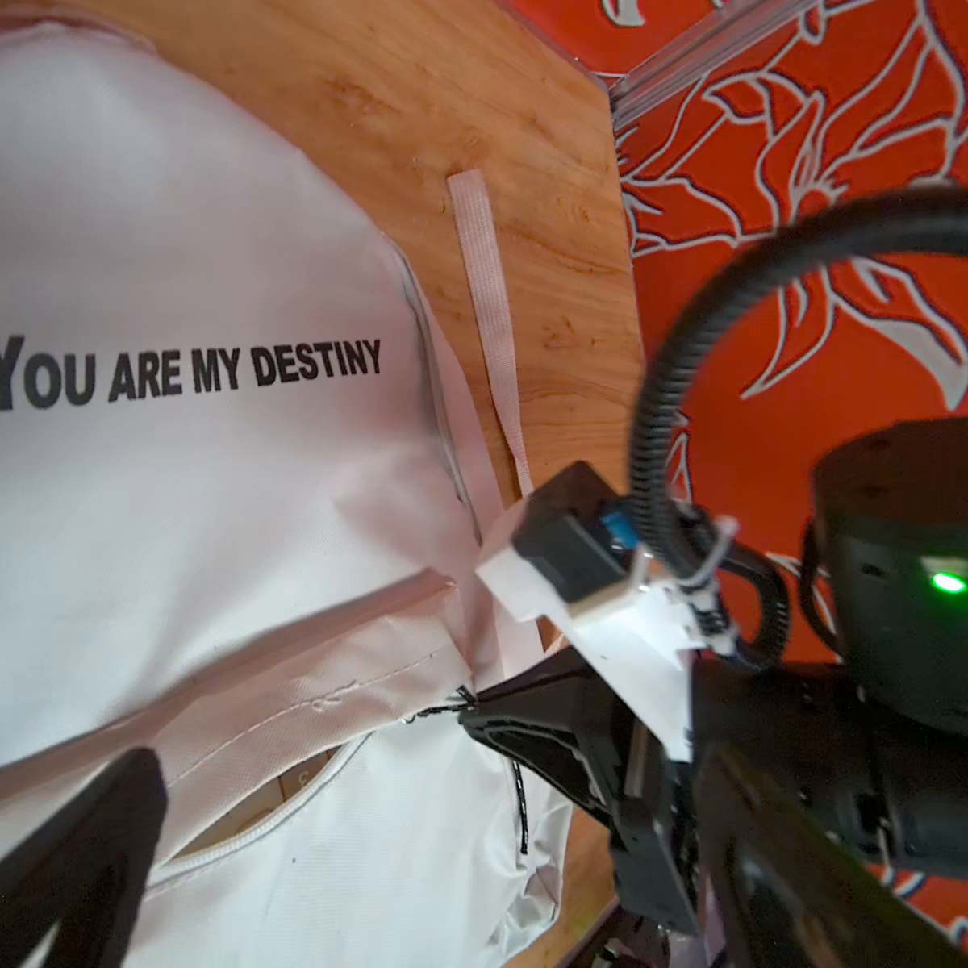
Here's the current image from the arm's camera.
From the jaws, how far left or right is the white webbing strap at (469, 193)?
right: 4.0 centimeters
What horizontal-and-vertical displacement aligns the gripper with the white fabric at (2, 189)?
left: 14.2 centimeters, then up: 8.3 centimeters
Measured only along the gripper's pointing direction, how far away from the fingertips is the white fabric at (2, 189)?
about 14.5 centimeters
